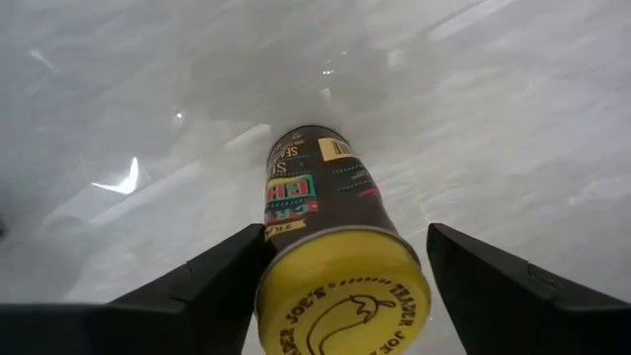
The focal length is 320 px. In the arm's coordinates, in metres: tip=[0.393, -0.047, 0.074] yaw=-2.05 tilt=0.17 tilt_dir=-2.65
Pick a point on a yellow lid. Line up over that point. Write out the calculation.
Yellow lid: at (339, 295)
Going straight down, the gripper lands at: (347, 236)
Offset right in the image ≈ -0.008 m
Offset up in the image ≈ 0.003 m
Image right, in the arm's axes = (cos(yaw), sin(yaw)) = (cos(-2.05), sin(-2.05)) = (-0.461, -0.887)
Image up, in the arm's axes = (-sin(yaw), cos(yaw)) = (0.887, -0.461)
Move = offset right · image right + offset up · image up = -0.008 · (-0.461, -0.887) + 0.003 · (0.887, -0.461) = (0.006, 0.006) m
Goal = tip + move = (0.393, -0.047) + (0.006, 0.006) = (0.399, -0.041) m
Distance to move = √(0.006² + 0.006²) = 0.008 m
Lined up before the move (within 0.02 m)? 0.008 < 0.02, so yes
